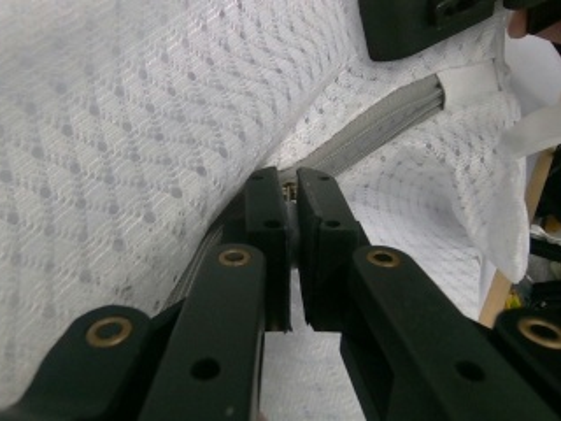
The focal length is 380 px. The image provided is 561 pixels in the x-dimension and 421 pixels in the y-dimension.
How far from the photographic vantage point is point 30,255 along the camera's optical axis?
0.08 meters

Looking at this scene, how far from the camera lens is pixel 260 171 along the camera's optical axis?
0.373ft

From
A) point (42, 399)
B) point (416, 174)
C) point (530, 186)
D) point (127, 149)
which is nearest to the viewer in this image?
point (42, 399)

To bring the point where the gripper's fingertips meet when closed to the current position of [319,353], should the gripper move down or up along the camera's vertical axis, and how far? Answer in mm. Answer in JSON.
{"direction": "down", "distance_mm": 38}

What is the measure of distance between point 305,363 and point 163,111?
0.08 metres

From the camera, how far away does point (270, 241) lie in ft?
0.27

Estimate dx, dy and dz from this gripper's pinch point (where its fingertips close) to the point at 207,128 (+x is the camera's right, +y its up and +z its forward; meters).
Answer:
(-0.026, 0.027, 0.002)

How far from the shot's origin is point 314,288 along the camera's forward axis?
0.09m

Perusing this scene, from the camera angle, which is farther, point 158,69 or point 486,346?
point 158,69

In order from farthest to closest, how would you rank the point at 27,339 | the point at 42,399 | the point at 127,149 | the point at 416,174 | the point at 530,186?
the point at 530,186 → the point at 416,174 → the point at 127,149 → the point at 27,339 → the point at 42,399

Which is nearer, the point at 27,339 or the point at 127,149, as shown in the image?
the point at 27,339

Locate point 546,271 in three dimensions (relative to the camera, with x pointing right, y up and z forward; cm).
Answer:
(100.0, -22.9, 147.8)

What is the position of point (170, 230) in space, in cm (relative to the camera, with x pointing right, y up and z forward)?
(-3.0, -0.6, 10.3)

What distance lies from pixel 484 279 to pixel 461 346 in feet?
0.43

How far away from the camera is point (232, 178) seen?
105 millimetres

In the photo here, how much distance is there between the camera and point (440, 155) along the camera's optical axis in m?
0.14

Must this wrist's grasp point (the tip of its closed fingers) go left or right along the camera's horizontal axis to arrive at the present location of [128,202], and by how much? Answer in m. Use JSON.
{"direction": "left", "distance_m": 0.044}

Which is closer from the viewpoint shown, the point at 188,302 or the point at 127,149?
the point at 188,302

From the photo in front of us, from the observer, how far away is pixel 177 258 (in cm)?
10.1

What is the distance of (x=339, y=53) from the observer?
5.39 inches

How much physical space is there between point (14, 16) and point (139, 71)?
0.109 feet

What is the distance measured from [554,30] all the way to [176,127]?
0.522 ft

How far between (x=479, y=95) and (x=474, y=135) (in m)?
0.01

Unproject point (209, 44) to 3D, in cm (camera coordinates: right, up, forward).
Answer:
(-2.3, 5.2, 11.9)

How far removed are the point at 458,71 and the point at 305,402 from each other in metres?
0.12

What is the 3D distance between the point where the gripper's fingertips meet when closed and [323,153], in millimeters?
31

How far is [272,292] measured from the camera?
0.09 metres
